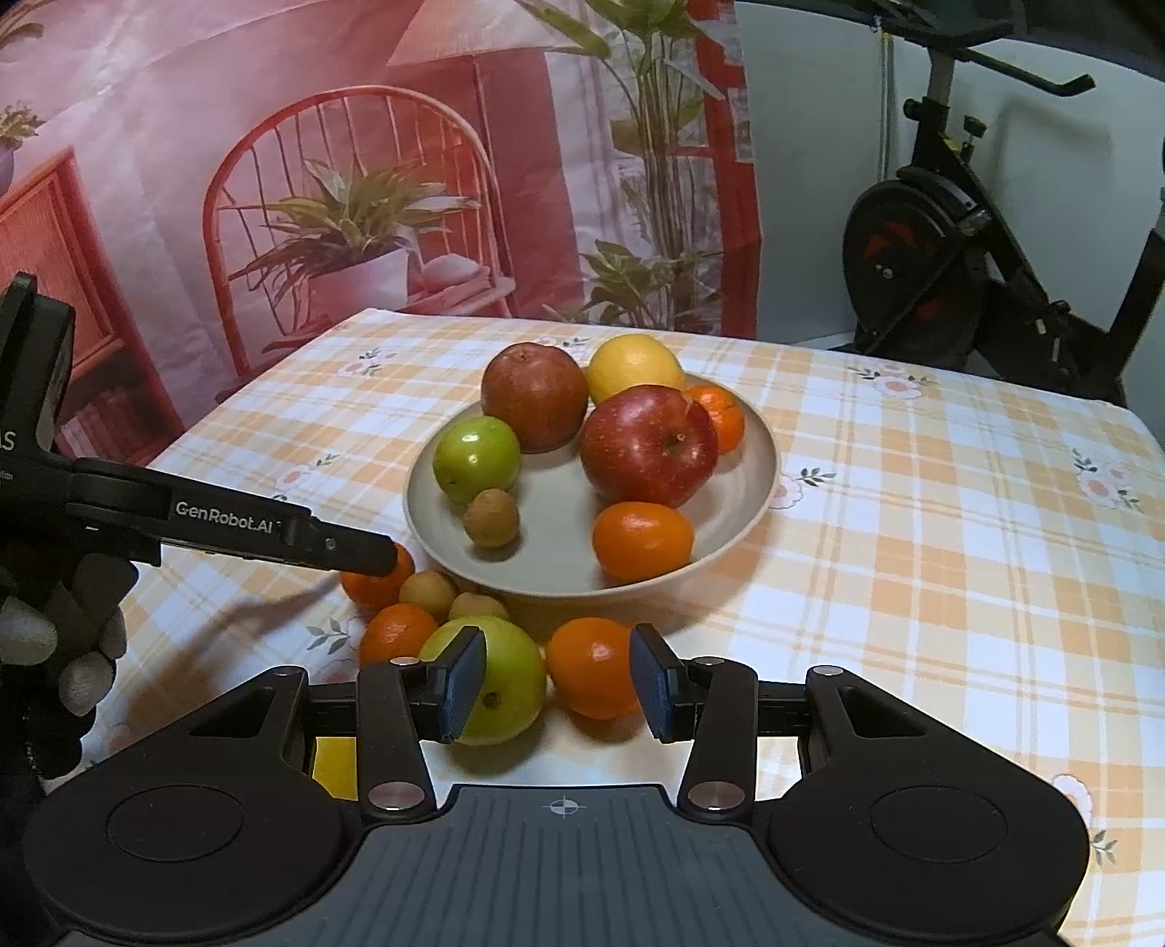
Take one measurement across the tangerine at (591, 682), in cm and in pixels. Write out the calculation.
Physical size ≈ 3.7 cm
Opposite edges: (585, 618), (596, 721)
Size in the image = √((596 − 585)² + (721 − 618)²) = 104 px
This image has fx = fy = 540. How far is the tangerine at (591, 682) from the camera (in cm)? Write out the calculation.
Distance from the camera = focal length × physical size / size in the image = 540 × 3.7 / 104 = 19.2 cm
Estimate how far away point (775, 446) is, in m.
0.257
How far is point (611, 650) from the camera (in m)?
0.180
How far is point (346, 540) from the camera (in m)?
0.209
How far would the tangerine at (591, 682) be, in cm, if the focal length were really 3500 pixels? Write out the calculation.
Distance from the camera = focal length × physical size / size in the image = 3500 × 3.7 / 104 = 124.5 cm
